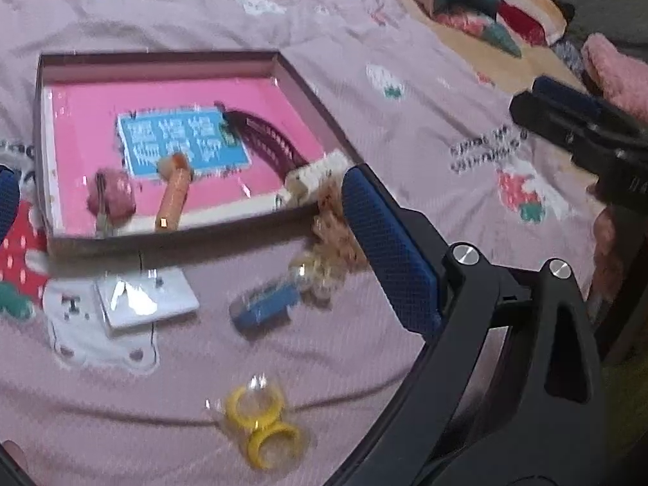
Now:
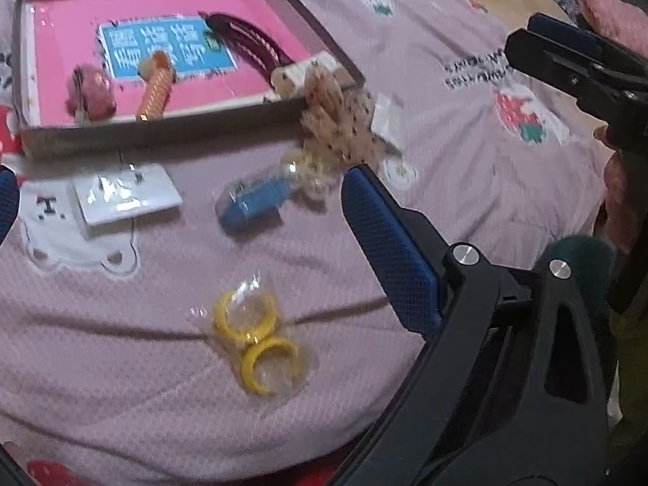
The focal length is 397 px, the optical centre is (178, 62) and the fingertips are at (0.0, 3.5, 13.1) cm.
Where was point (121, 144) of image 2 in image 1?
[141, 246]
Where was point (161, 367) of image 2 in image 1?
[177, 448]
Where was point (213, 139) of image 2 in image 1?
[227, 240]
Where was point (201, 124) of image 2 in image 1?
[217, 230]
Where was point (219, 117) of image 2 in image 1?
[234, 224]
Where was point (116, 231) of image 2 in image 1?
[137, 331]
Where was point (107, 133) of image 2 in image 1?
[128, 240]
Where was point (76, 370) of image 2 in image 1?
[101, 452]
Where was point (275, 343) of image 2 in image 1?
[279, 429]
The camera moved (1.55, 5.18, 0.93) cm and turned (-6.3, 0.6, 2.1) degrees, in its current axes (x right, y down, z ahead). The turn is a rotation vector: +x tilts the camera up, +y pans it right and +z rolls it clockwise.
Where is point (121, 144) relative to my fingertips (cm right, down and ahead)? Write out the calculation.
Same point in image 1: (141, 246)
Lens distortion: too large to triangulate
Depth ≈ 28.1 cm
Right of the camera = (x - centre x) * depth / focal length = (121 - 178) * 28.1 / 397 = -4.0 cm
Down from the camera = (y - centre y) * depth / focal length = (144 - 62) * 28.1 / 397 = 5.8 cm
Offset = (right, down, depth) - fingertips = (-4.0, 5.8, 28.1) - (0.0, 3.5, 13.1) = (-4.0, 2.3, 15.0) cm
Is that point where the fingertips would close? no
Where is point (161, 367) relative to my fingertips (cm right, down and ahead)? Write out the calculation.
Same point in image 1: (177, 448)
Lens distortion: too large to triangulate
Depth ≈ 17.2 cm
Right of the camera ≈ -0.9 cm
Down from the camera ≈ 16.9 cm
Offset = (right, down, depth) - fingertips = (-0.9, 16.9, 17.2) - (0.0, 3.5, 13.1) = (-0.9, 13.4, 4.1) cm
Is that point where the fingertips would close? no
